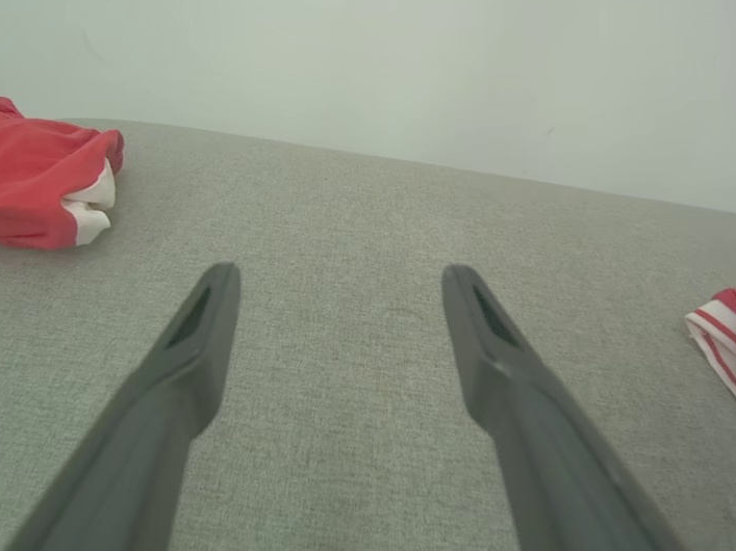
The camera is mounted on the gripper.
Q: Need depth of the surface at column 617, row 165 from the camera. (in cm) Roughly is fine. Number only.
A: 68
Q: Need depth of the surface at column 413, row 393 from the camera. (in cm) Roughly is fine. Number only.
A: 24
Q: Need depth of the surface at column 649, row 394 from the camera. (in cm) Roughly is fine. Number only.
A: 26
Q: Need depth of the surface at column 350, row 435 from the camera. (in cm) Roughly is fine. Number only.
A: 22
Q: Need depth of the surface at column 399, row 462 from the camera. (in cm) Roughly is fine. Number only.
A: 21
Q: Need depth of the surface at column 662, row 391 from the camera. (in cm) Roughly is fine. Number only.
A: 26
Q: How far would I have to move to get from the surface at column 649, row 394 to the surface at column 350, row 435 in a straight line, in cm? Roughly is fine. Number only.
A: 15
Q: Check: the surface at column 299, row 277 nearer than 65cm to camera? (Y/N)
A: Y
